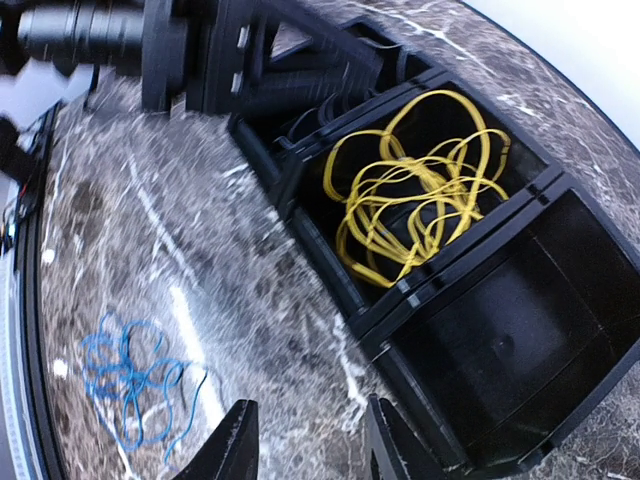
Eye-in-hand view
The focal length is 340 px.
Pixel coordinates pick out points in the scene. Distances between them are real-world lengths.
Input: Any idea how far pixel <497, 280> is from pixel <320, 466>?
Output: 7.7 inches
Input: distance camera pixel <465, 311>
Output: 9.3 inches
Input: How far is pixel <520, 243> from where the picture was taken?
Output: 9.6 inches
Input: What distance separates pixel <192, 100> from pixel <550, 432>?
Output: 9.6 inches
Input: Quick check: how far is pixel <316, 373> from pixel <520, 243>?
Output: 7.6 inches
